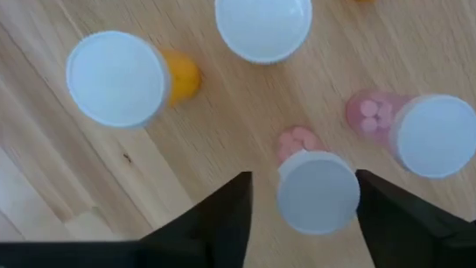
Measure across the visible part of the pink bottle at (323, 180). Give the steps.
Real size ≈ 2.4 cm
Endpoints: (280, 180), (356, 180)
Apparent size = 356 - 280 = 76 px
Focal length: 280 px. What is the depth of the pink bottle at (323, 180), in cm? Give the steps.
Depth = focal length · real size / apparent size = 280 · 2.4 / 76 = 8.8 cm
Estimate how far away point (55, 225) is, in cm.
30.5
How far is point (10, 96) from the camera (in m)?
0.272
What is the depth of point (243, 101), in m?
0.141
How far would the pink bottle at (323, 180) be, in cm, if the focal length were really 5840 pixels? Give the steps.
Depth = focal length · real size / apparent size = 5840 · 2.4 / 76 = 184.4 cm
